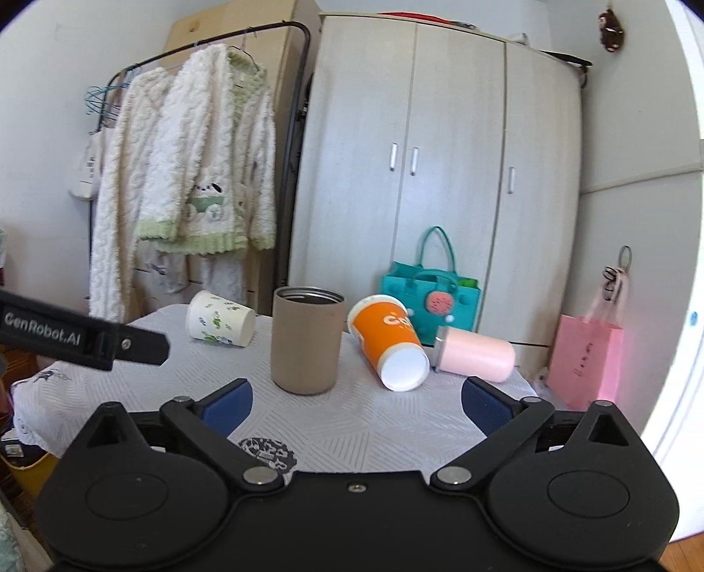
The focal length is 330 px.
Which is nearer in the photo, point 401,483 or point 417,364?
point 401,483

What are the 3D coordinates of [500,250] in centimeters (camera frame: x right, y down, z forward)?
(51.2, -19.4, 106.8)

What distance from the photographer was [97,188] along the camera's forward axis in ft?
2.970

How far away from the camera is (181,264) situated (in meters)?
1.235

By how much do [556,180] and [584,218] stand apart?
18.6 cm

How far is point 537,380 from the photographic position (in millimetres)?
1091

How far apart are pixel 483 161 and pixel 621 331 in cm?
71.3

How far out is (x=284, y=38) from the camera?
0.989 m

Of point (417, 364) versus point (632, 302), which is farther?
point (632, 302)

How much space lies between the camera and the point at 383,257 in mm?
1100

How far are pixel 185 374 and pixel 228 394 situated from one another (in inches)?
10.54

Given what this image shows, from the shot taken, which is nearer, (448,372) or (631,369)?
(448,372)

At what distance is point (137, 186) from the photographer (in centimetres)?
79.8

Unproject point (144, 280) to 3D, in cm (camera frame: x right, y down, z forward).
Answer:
(-100.6, -11.9, 132.8)

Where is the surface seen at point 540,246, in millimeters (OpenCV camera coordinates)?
(680, -216, 1053)

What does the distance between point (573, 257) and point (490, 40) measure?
0.915 m

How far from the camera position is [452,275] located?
0.969 m

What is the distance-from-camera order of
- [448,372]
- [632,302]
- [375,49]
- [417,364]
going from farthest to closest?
[375,49] → [632,302] → [448,372] → [417,364]

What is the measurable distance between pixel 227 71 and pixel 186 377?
2.752 ft

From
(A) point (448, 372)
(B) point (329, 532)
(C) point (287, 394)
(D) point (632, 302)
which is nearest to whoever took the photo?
(B) point (329, 532)

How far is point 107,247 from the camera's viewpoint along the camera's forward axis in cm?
74.8

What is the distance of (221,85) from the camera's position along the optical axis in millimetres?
693

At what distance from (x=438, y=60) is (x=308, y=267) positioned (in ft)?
2.969
